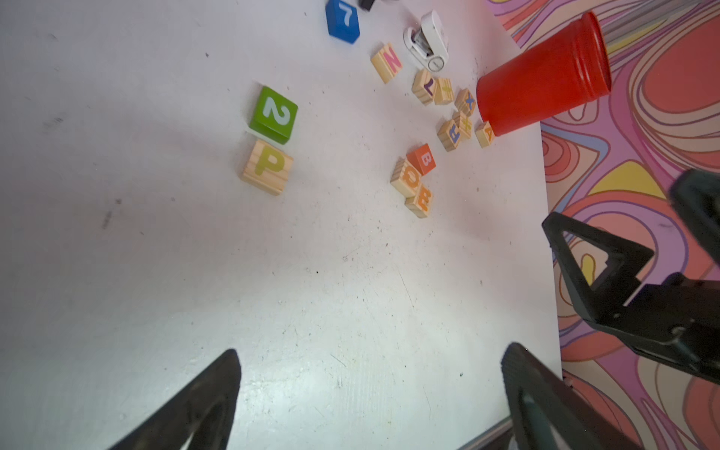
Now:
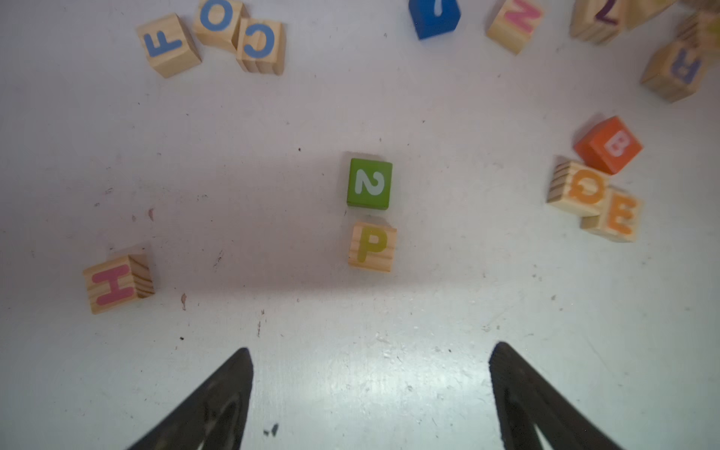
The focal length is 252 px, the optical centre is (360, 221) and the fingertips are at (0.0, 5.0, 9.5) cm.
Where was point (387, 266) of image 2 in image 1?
[281, 186]
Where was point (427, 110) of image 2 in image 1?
[326, 86]
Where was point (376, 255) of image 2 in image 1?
[272, 173]
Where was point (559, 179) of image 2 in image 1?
[398, 168]
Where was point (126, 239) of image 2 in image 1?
out of view
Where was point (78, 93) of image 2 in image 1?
out of view
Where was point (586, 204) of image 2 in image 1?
[410, 187]
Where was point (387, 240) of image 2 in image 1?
[284, 165]
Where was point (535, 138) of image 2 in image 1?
[389, 140]
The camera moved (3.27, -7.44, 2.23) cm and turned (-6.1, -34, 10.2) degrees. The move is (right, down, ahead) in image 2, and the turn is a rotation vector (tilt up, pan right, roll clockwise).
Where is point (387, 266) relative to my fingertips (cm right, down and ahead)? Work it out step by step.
Match in image 1: (281, 186)
Lens distortion: small
Corrected for the turn = (281, 186) rotated by (6.1, 34, -10.2) degrees = (427, 159)
Disparity in y = 159 - 266 = -107 px
Pixels from centre = 159 - 221 = -62 px
Depth = (focal length * move down - pixels from centre * move ahead) / disparity = (252 * (-7.44) - (-62) * 2.23) / (-107) = (-1874.88 - (-138.26)) / (-107) = -1736.62 / (-107) = 16.2 cm
Right of the camera ~ 1.7 cm
Down from the camera ~ 2.7 cm
From the fingertips = (right, down, depth) - fingertips = (1.7, 2.7, 16.2) - (0.0, 5.0, 9.5) = (1.7, -2.3, 6.7) cm
Between the fingers? no
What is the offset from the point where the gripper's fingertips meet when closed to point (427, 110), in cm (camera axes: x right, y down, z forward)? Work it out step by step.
Match in image 1: (326, 86)
Lens distortion: small
Corrected for the turn = (326, 86) rotated by (6.1, 34, -10.2) degrees = (455, 32)
Disparity in y = 32 - 110 = -78 px
Pixels from centre = 32 - 221 = -189 px
Depth = (focal length * move down - pixels from centre * move ahead) / disparity = (252 * (-7.44) - (-189) * 2.23) / (-78) = (-1874.88 - (-421.47)) / (-78) = -1453.41 / (-78) = 18.6 cm
Right of the camera ~ 4.9 cm
Down from the camera ~ -7.7 cm
From the fingertips = (right, down, depth) - fingertips = (4.9, -7.7, 18.6) - (0.0, 5.0, 9.5) = (4.9, -12.7, 9.1) cm
Between the fingers? no
